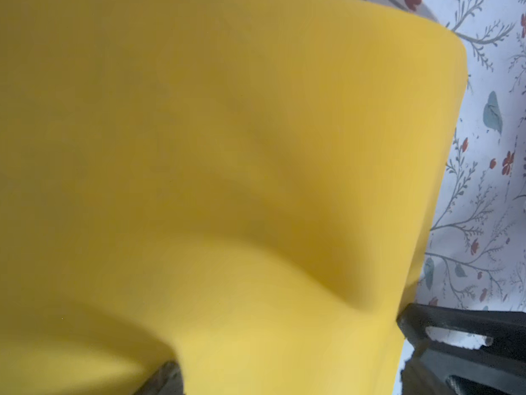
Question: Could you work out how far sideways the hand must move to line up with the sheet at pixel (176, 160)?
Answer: Estimate: 3.3 cm left.

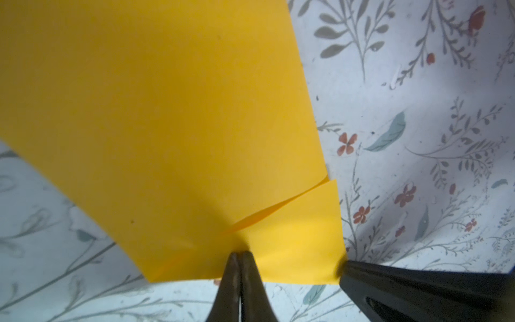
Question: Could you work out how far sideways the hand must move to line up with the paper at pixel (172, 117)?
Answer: Estimate: 2.5 cm left.

